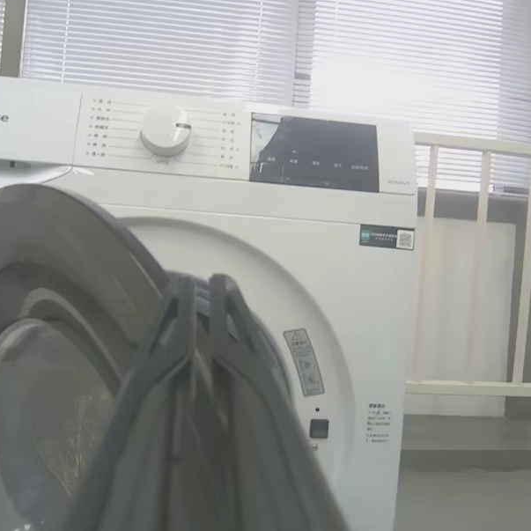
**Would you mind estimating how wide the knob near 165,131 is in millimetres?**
53 mm.

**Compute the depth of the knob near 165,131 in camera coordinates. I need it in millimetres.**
468 mm.

